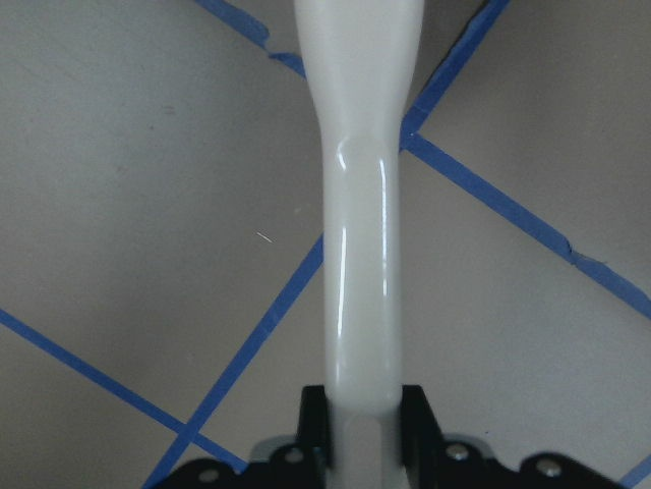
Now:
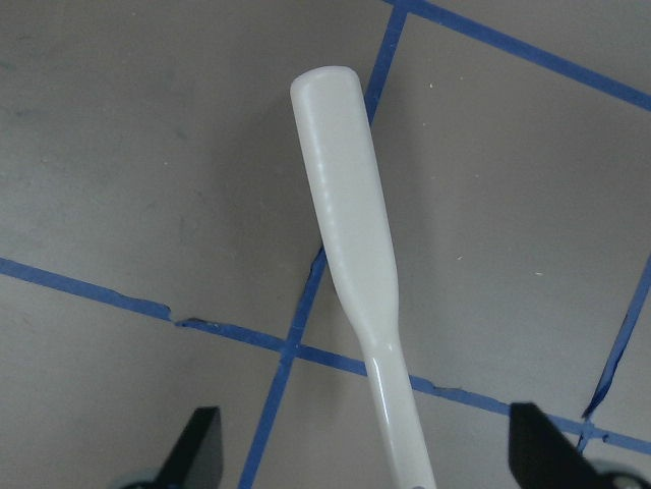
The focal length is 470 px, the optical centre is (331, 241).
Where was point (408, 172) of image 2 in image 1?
out of view
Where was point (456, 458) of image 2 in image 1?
[559, 351]
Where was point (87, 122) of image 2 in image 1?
out of view
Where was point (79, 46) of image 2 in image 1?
out of view
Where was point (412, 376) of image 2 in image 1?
[543, 222]
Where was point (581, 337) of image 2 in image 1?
out of view
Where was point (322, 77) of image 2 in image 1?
out of view
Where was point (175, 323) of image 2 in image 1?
[270, 54]
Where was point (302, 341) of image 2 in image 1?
[420, 131]
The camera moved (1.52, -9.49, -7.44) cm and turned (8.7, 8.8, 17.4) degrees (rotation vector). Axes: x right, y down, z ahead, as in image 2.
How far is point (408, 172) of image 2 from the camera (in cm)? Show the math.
In image 1: out of view, so can't triangulate
Depth: about 31.5 cm
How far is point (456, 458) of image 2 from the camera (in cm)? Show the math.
In image 1: (559, 351)
Lens distortion: small
Corrected for the turn = (559, 351) rotated by (-8.7, -8.8, -17.4) degrees = (514, 357)
Disparity in y = 357 - 458 = -101 px
Pixels from centre = 357 - 241 = 116 px
Depth = (focal length * move down - pixels from centre * move ahead) / disparity = (470 * (-9.49) - 116 * (-7.44)) / (-101) = (-4460.3 - (-863.04)) / (-101) = -3597.26 / (-101) = 35.6 cm
